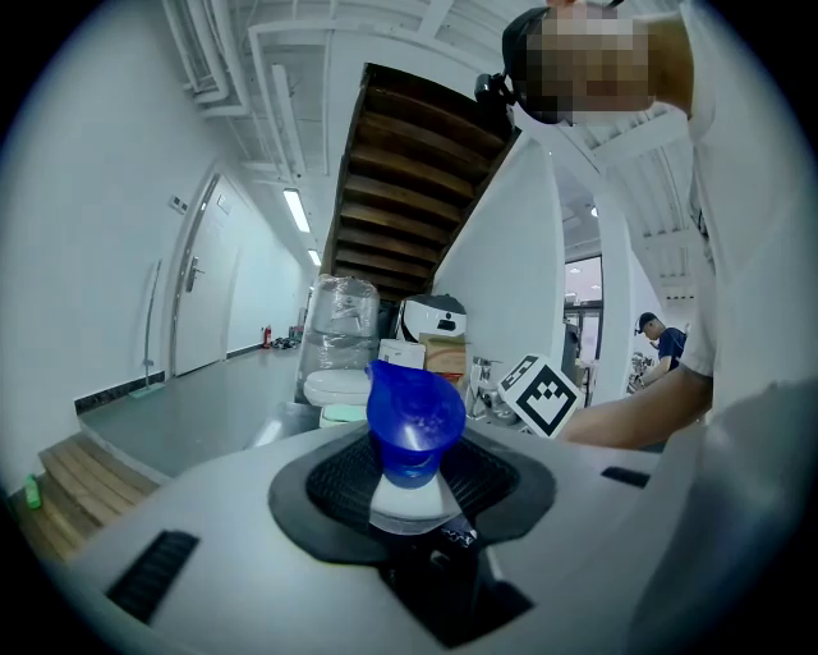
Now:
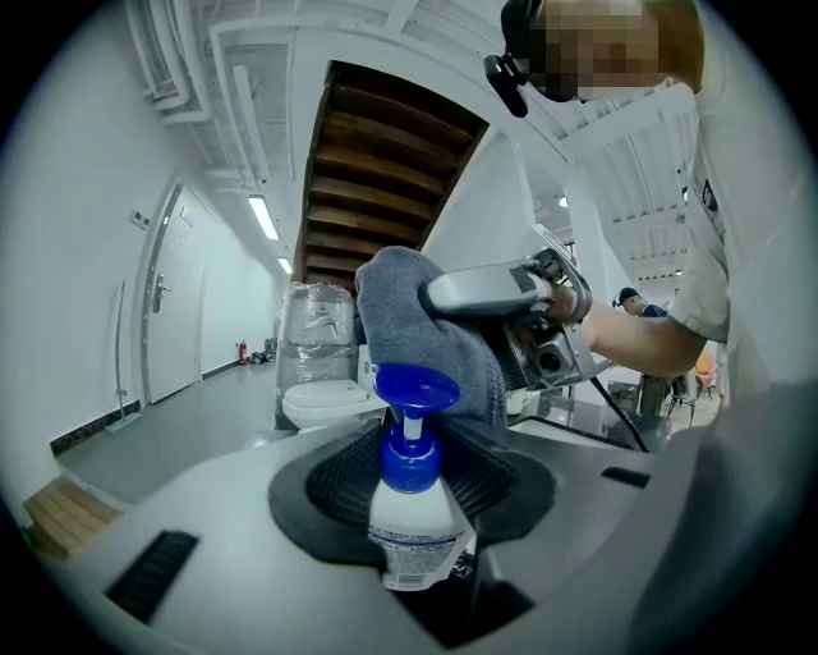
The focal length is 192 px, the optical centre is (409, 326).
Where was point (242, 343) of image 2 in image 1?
[267, 328]
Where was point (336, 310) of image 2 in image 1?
[362, 304]
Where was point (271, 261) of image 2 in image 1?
[301, 252]
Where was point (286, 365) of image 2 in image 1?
[310, 351]
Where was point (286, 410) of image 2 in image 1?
[307, 392]
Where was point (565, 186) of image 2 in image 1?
[596, 196]
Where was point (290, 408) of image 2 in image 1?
[311, 391]
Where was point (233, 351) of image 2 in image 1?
[258, 334]
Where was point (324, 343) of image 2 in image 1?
[347, 334]
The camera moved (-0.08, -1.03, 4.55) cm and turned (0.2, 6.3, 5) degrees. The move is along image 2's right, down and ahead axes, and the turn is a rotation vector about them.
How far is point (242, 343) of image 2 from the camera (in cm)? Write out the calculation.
Match in image 1: (267, 328)
Lens distortion: too large to triangulate
Depth by eye ≈ 297.1 cm
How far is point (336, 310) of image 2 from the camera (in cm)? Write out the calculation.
Match in image 1: (362, 304)
Lens distortion: small
With the camera's turn undone = (362, 304) rotated by (-0.2, -6.3, -5) degrees = (337, 309)
Disparity in x = 337 - 336 = 1 px, too small to triangulate
Depth by eye ≈ 132.3 cm
